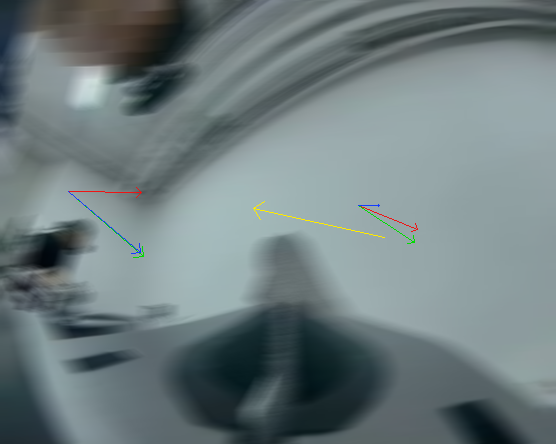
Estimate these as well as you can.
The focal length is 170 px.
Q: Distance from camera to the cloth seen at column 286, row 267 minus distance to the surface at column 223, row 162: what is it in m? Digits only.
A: -1.48
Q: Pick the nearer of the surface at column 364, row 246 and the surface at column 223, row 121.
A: surface at column 364, row 246
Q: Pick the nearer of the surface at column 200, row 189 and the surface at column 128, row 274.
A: surface at column 200, row 189
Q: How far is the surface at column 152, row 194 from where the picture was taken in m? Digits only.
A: 2.67
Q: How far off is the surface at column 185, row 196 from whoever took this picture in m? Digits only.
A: 1.91
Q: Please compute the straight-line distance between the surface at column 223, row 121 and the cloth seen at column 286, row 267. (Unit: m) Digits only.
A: 1.83
